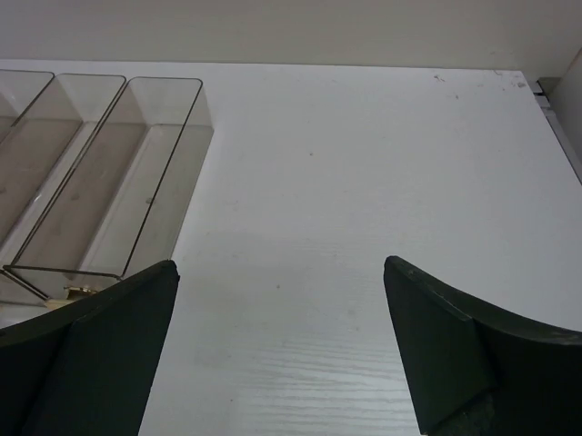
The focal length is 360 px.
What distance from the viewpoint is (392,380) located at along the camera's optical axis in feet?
0.807

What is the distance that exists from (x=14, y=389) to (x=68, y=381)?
0.052 feet

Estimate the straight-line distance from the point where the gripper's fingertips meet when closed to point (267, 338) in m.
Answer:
0.135

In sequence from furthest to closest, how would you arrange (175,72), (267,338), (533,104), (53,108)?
(175,72), (533,104), (53,108), (267,338)

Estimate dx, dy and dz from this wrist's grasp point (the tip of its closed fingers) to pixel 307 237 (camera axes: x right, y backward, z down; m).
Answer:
(0.018, -0.168, -0.004)

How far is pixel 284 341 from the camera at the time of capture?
0.865ft

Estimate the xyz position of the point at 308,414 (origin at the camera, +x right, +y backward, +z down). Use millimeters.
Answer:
(10, -235, 128)

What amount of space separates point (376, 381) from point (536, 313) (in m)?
0.137

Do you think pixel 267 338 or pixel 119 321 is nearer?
pixel 119 321

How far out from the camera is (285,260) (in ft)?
0.996

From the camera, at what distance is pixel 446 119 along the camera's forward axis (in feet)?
1.335

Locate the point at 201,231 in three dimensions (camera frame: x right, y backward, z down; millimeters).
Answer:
(-82, -323, 10)

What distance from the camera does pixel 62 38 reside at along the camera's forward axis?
1.555ft

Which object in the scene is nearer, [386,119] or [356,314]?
[356,314]

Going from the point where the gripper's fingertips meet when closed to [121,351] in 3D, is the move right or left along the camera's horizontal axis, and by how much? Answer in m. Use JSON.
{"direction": "left", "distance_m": 0.044}

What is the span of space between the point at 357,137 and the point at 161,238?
0.229 meters

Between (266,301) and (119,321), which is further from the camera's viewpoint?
(266,301)

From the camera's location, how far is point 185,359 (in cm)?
25.7

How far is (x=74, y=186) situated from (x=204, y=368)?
0.599ft

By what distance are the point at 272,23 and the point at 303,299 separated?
343 mm

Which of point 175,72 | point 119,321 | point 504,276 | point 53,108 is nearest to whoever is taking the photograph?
point 119,321

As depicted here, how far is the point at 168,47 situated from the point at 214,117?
5.68 inches

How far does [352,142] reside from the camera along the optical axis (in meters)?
0.387

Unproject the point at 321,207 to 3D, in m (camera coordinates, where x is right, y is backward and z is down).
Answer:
(0.027, -0.336, -0.012)

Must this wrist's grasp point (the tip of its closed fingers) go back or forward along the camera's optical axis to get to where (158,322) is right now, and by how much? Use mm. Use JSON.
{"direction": "back", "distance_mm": 20}

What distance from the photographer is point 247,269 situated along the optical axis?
0.299 metres

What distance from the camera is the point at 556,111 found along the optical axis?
0.462 metres
